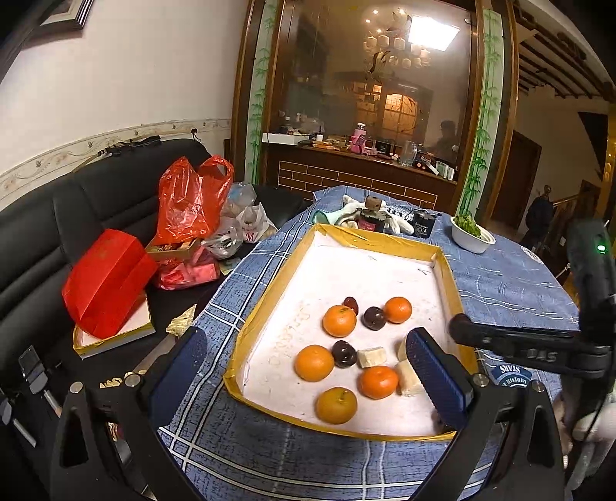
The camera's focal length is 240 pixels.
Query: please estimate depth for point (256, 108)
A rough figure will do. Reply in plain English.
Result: It's 136 cm away.
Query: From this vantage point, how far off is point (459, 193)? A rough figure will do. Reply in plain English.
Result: Looks like 113 cm.
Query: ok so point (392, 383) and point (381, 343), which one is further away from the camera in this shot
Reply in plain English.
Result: The more distant is point (381, 343).
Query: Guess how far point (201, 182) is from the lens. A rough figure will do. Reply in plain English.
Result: Depth: 75 cm.
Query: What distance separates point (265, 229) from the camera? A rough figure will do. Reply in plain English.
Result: About 107 cm.
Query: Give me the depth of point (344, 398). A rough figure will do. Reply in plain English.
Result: That's 16 cm.
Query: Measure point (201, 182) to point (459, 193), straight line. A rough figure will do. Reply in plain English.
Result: ~131 cm
